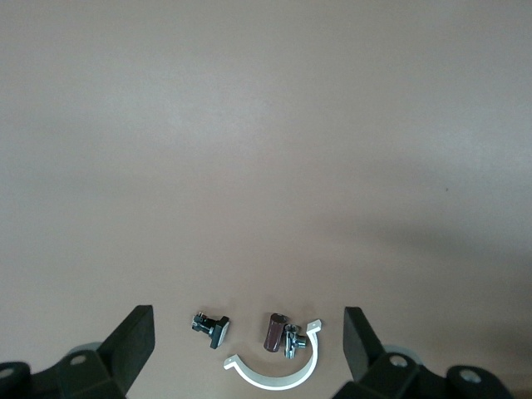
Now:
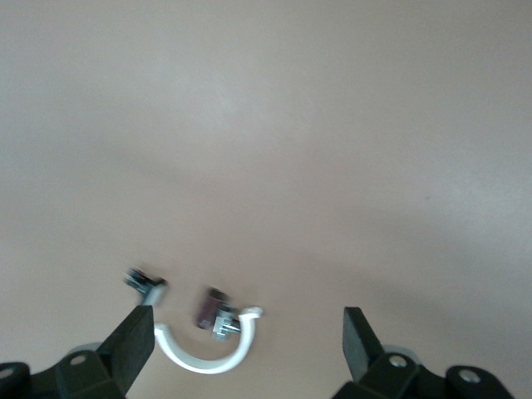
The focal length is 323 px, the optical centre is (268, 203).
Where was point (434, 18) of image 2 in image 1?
[417, 33]
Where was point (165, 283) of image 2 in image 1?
[227, 320]
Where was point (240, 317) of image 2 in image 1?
[307, 333]
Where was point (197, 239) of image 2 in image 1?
[248, 275]
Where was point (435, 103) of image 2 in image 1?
[436, 107]
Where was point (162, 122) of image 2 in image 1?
[191, 179]
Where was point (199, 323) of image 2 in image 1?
[268, 347]
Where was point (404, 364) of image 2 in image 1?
on the gripper
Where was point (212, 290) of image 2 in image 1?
[273, 315]
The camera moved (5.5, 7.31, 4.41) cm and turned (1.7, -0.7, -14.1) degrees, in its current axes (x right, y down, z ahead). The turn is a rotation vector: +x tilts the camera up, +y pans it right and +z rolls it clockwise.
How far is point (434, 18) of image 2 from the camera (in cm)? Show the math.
In image 1: (417, 33)
Lens distortion: small
Corrected for the turn = (417, 33) rotated by (-1.7, 0.7, 14.1) degrees = (455, 85)
Parallax in y = 85 - 18 = 67 px
Pixels from centre = 85 - 203 = -118 px
Depth = (focal length × move down - pixels from centre × move ahead) / parallax = (323 × 7.31 - (-118) × 4.41) / 67 = (2361.13 - (-520.38)) / 67 = 2881.51 / 67 = 43.0 cm
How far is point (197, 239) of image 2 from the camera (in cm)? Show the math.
In image 1: (248, 275)
Lens distortion: small
Corrected for the turn = (248, 275) rotated by (-1.7, 0.7, 14.1) degrees = (234, 278)
Parallax in y = 278 - 239 = 39 px
Pixels from centre = 278 - 203 = 75 px
Depth = (focal length × move down - pixels from centre × move ahead) / parallax = (323 × 7.31 - 75 × 4.41) / 39 = (2361.13 - 330.75) / 39 = 2030.38 / 39 = 52.1 cm
